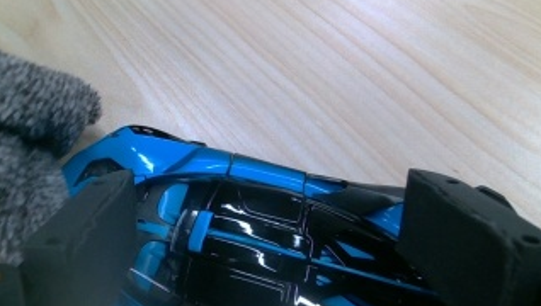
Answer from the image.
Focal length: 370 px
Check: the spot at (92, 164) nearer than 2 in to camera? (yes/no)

No

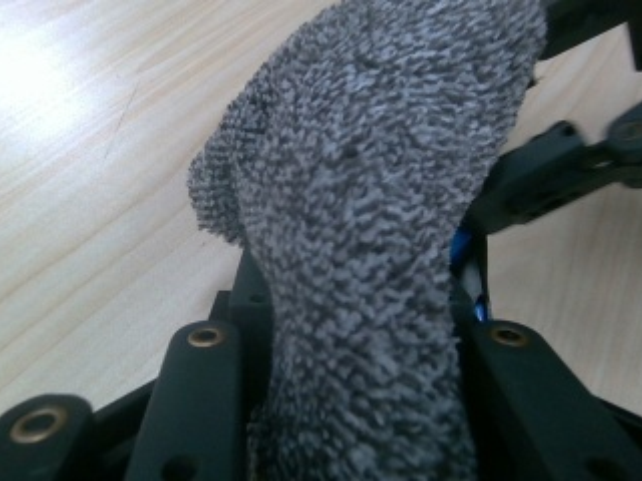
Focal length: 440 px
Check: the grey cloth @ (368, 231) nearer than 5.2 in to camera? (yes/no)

Yes

